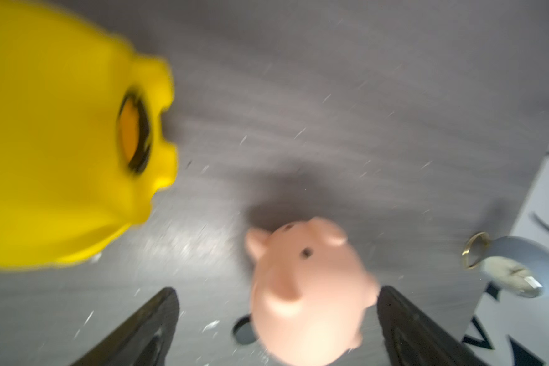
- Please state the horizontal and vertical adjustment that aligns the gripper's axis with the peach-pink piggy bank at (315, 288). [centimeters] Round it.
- Right: 3 centimeters, down: 5 centimeters
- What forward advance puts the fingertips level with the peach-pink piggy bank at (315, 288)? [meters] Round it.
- 0.04 meters
